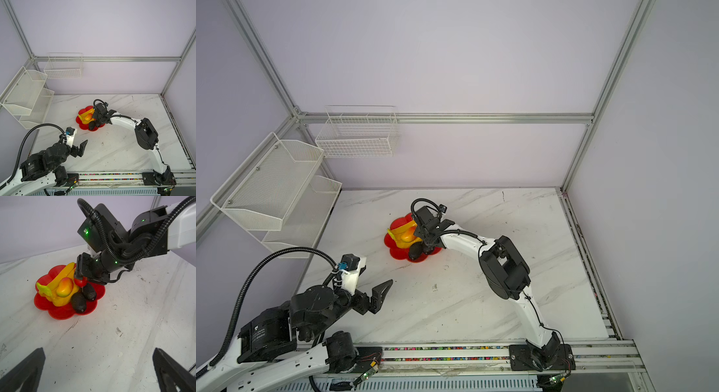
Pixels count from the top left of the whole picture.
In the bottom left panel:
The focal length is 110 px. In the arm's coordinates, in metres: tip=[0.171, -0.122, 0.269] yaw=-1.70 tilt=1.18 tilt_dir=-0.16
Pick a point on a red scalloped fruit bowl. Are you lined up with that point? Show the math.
Red scalloped fruit bowl: at (62, 314)
Going straight down, the gripper lands at: (93, 382)
Error right in the picture: about -0.104 m
Error up in the picture: about 0.163 m
Picture right, in the arm's axes = (cos(yaw), sin(yaw)) = (cos(-1.70), sin(-1.70)) = (-0.129, -0.992)
Picture up, in the arm's axes = (-sin(yaw), cos(yaw)) = (0.992, -0.129)
Move = error right * picture right + error up * picture up = -0.104 * (-0.129, -0.992) + 0.163 * (0.992, -0.129) = (0.175, 0.082) m
Goal = tip + move = (0.171, -0.122) + (0.175, 0.082) = (0.346, -0.040) m
Distance to move = sqrt(0.175^2 + 0.082^2) = 0.193 m
Lined up (within 0.02 m)? 0.193 >= 0.02, so no
